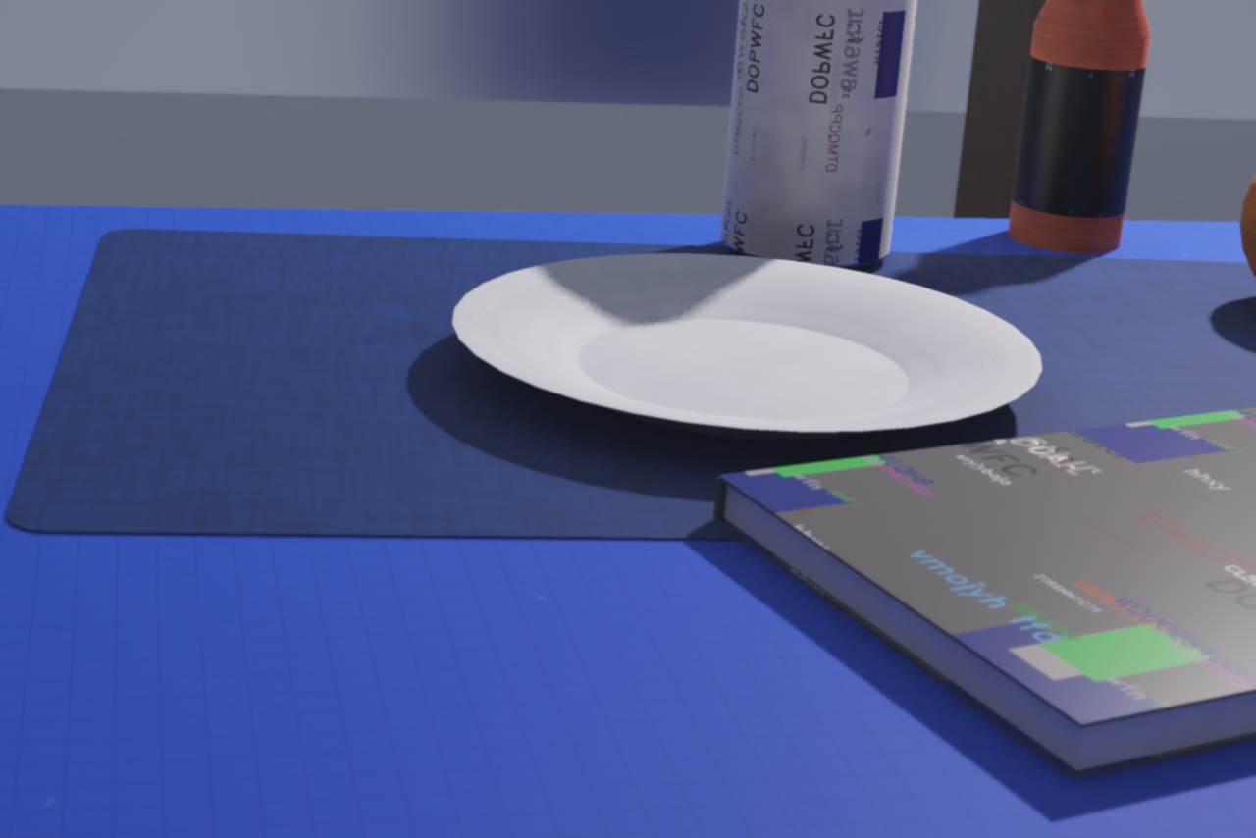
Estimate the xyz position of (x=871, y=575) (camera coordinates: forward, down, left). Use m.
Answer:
(0.530, 0.038, -0.058)

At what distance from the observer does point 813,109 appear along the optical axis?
0.812 m

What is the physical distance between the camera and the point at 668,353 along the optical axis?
716mm

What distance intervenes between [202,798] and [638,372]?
11.34 inches

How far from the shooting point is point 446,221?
0.879m

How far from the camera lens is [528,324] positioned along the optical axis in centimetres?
71.3

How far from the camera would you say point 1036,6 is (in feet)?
12.322

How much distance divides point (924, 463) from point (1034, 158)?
0.321 meters

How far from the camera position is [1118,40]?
0.869 metres

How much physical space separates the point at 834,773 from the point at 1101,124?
48.1 centimetres

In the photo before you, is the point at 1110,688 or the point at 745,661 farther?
the point at 745,661

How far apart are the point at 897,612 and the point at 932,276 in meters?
0.342

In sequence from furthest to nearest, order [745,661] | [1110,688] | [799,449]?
[799,449]
[745,661]
[1110,688]

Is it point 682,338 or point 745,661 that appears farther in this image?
point 682,338

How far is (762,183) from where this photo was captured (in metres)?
0.828

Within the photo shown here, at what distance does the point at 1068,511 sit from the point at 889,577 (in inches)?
2.90

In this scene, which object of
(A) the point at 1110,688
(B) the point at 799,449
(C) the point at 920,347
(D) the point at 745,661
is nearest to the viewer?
(A) the point at 1110,688

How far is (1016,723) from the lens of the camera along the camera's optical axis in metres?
0.486

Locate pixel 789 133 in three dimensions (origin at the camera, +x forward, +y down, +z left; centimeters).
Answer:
(81.7, -10.5, -6.0)

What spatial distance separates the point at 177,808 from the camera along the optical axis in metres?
0.432

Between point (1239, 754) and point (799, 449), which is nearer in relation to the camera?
point (1239, 754)

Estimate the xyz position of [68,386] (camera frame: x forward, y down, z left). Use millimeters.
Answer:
(660, -10, 167)

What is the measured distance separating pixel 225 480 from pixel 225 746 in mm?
150
